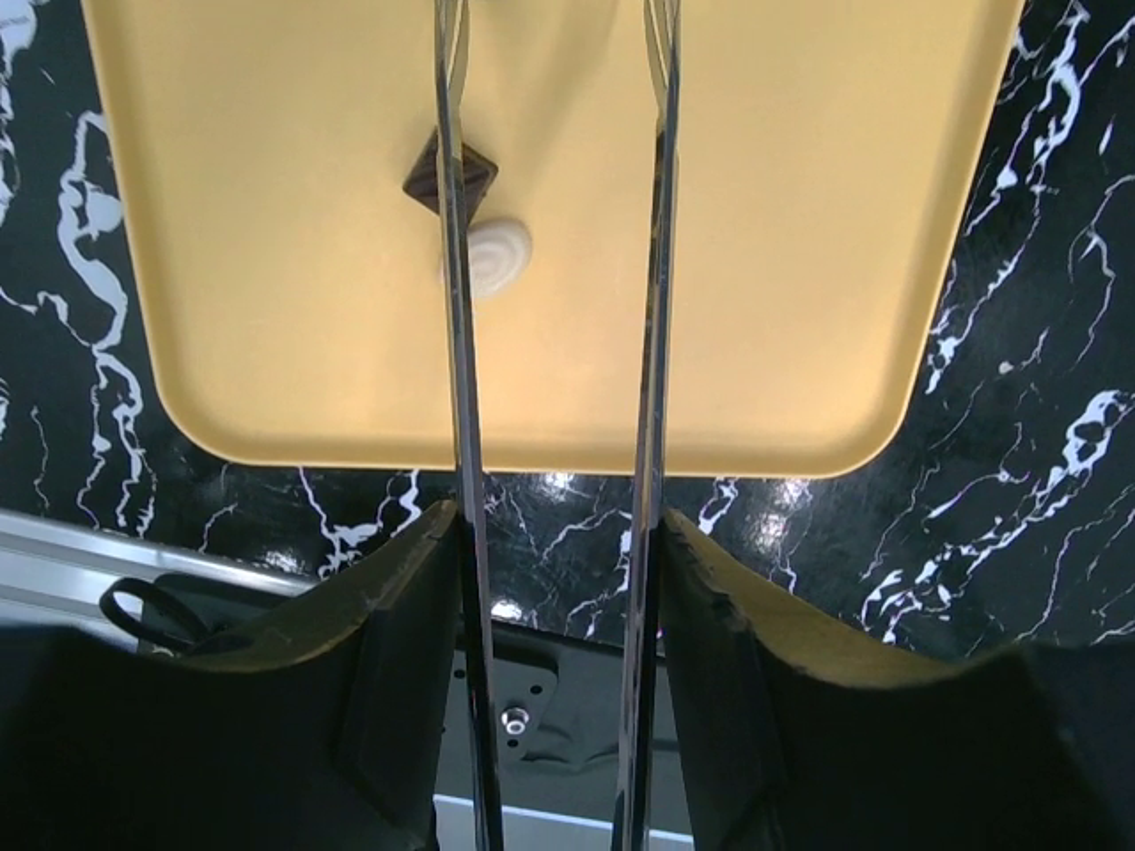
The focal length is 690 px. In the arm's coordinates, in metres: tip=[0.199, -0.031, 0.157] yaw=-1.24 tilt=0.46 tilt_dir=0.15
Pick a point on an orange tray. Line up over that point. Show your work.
Orange tray: at (273, 119)
Going straight down, the gripper lands at: (533, 337)
Error right in the image ≈ -0.091 m
Error up in the image ≈ 0.081 m
Image right, in the arm's axes = (cos(yaw), sin(yaw)) = (cos(-1.24), sin(-1.24)) = (0.325, -0.946)
Image up, in the arm's axes = (-sin(yaw), cos(yaw)) = (0.946, 0.325)
Move = error right · image right + error up · image up = -0.091 · (0.325, -0.946) + 0.081 · (0.946, 0.325) = (0.047, 0.112) m
New position = tip + move = (0.199, -0.031) + (0.047, 0.112) = (0.246, 0.081) m
Length of the move = √(0.047² + 0.112²) = 0.121 m
Lined up already (within 0.02 m)? 0.121 ≥ 0.02, so no
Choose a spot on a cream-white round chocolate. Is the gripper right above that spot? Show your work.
Cream-white round chocolate: at (499, 243)
Going straight down, the gripper lands at: (533, 337)
Error right in the image ≈ -0.013 m
Error up in the image ≈ 0.039 m
Image right, in the arm's axes = (cos(yaw), sin(yaw)) = (cos(-1.24), sin(-1.24)) = (0.325, -0.946)
Image up, in the arm's axes = (-sin(yaw), cos(yaw)) = (0.946, 0.325)
Move = error right · image right + error up · image up = -0.013 · (0.325, -0.946) + 0.039 · (0.946, 0.325) = (0.033, 0.025) m
New position = tip + move = (0.199, -0.031) + (0.033, 0.025) = (0.232, -0.006) m
Length of the move = √(0.033² + 0.025²) = 0.041 m
Lined up (within 0.02 m)? 0.041 ≥ 0.02, so no
